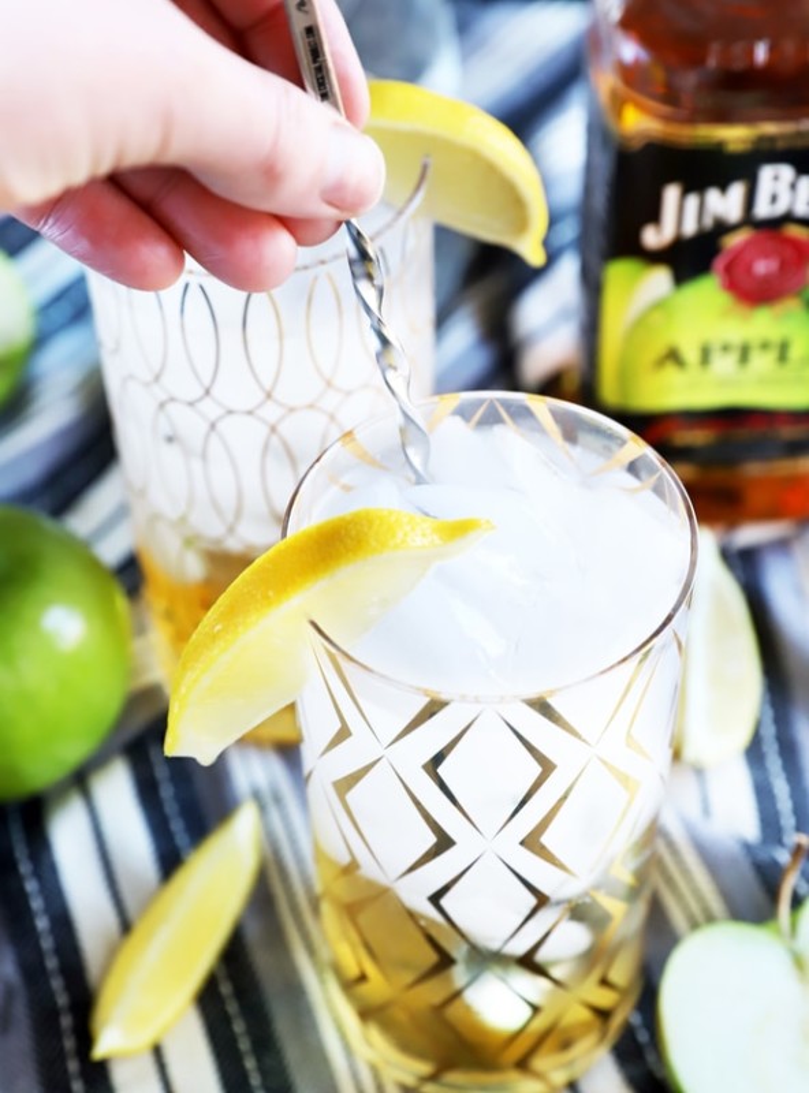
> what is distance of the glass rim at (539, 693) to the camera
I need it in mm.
around 456 mm
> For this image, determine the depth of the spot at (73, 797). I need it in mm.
around 611 mm
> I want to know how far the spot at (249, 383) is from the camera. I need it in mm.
around 554 mm
